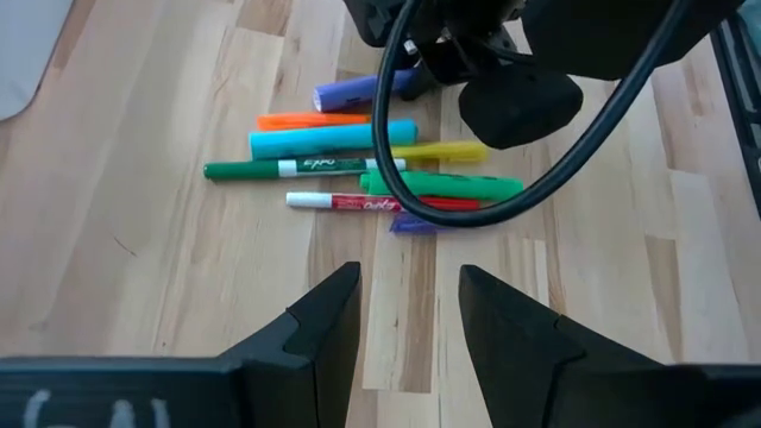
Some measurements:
> With a gradient filter shading the upper part of the frame, which of the pink marker at x=300, y=200 or the purple marker at x=345, y=94 receives heavier shading?
the purple marker
> A lid slides in horizontally and hides the green marker at x=429, y=184 only after hiding the pink marker at x=300, y=200. From which side of the image does it enter: left or right?
left
> If x runs from the photo's left edge rightward, is the green marker at x=429, y=184's x minus the pink marker at x=300, y=200's x positive?
yes
